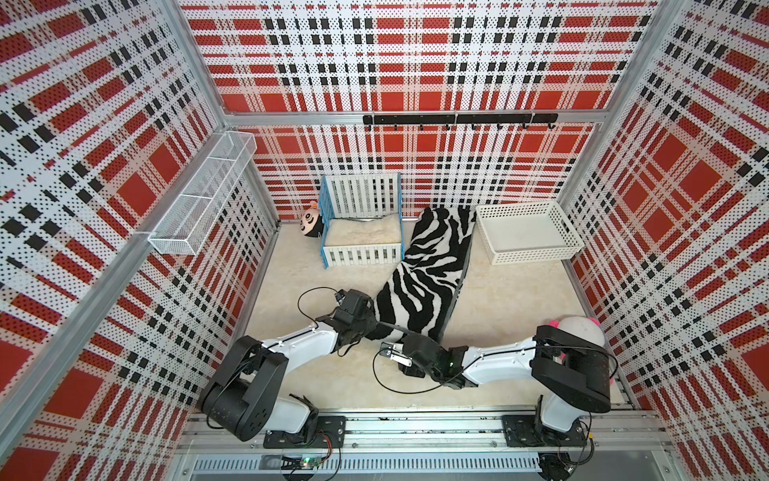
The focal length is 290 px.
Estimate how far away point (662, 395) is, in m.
0.760
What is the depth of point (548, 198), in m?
1.190
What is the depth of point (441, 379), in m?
0.651
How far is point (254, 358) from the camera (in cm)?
48.8
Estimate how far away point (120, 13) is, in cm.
59.7
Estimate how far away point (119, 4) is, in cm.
59.5
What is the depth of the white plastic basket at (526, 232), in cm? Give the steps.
Edge pixels: (479, 235), (574, 229)
Actual size ≈ 36.5 cm
Apparent size = √((574 − 479)² + (235 − 229)²) = 95 px
Distance = focal length × actual size ÷ apparent size = 290 × 36.5 ÷ 95 = 111.4 cm
